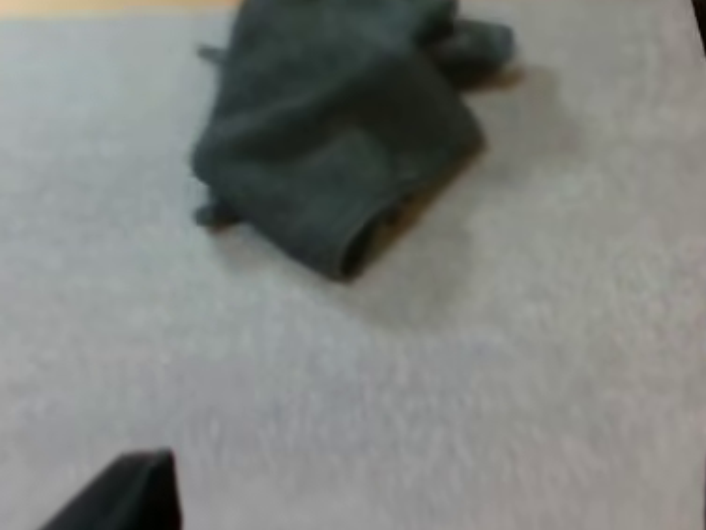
Query: please estimate depth for the point at (79, 527)
Round it. Spell it out.
Result: Four inches
Query: the depth at the point at (504, 442)? Round it. Spell it out.
Result: Twenty-one inches
Query: Is it the case that the point at (502, 233) lies farther from the camera than the point at (58, 143)? Yes or no?
Result: No
Query: Say how far the point at (313, 471) is from the point at (502, 233). Round it. Spell it out.
Result: Seven inches
